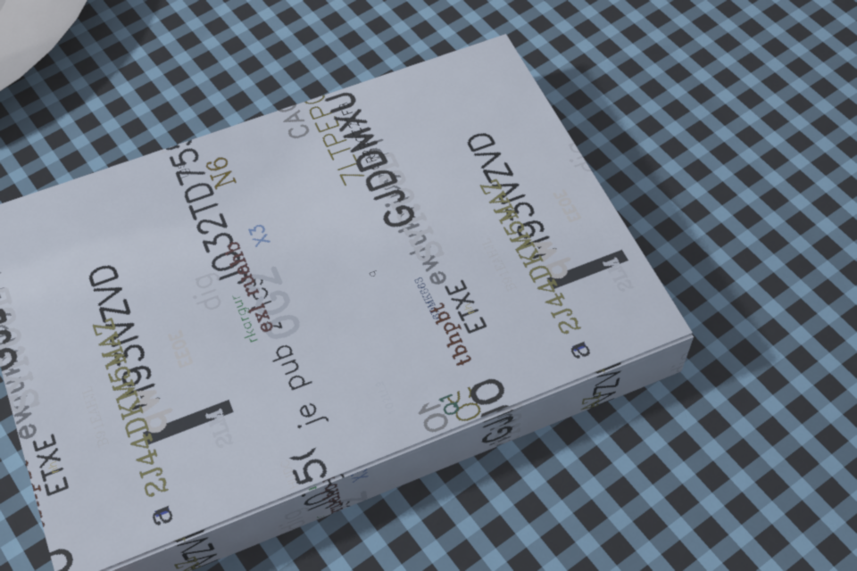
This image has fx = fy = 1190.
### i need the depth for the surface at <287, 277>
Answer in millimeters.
362 mm or so.

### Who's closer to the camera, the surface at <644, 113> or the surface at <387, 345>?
The surface at <387, 345> is nearer.

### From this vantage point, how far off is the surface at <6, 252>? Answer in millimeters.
369 mm or so.

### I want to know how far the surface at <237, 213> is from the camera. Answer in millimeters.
Its depth is about 374 mm.

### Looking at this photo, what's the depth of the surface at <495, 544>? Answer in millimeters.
Somewhere near 340 mm.

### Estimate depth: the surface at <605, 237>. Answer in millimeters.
That's 367 mm.

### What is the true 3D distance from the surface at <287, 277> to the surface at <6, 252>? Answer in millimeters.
approx 89 mm

